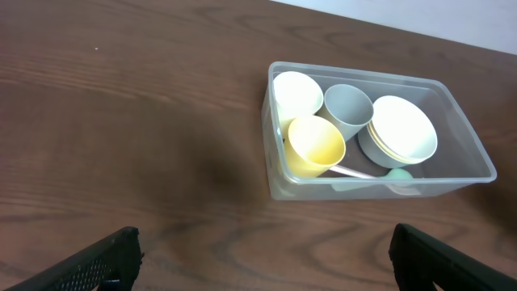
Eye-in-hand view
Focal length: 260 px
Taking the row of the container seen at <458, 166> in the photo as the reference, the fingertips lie below it.
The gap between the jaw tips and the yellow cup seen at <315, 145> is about 11.3 inches.
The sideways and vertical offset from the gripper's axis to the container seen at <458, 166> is 12.0 inches to the right and 5.2 inches down.
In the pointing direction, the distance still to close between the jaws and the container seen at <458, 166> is 10.8 inches.
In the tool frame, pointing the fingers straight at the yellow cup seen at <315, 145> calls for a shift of 3.0 inches to the right and 3.5 inches down.
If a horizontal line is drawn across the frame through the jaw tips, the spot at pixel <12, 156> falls above it.
